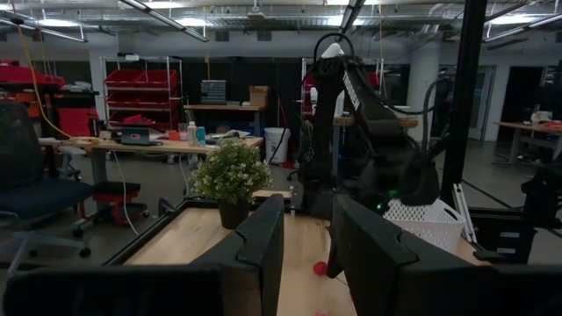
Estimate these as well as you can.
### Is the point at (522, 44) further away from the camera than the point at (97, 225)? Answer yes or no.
yes

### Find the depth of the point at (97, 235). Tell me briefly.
2.29 meters.

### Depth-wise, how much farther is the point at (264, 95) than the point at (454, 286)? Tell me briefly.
Around 4.33 meters deeper.

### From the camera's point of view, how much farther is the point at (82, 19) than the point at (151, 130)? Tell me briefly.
Something like 2.32 meters.

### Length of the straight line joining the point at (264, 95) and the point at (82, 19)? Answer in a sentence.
I get 3.20 meters.

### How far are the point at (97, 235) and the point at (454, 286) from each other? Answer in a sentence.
That's roughly 2.78 meters.

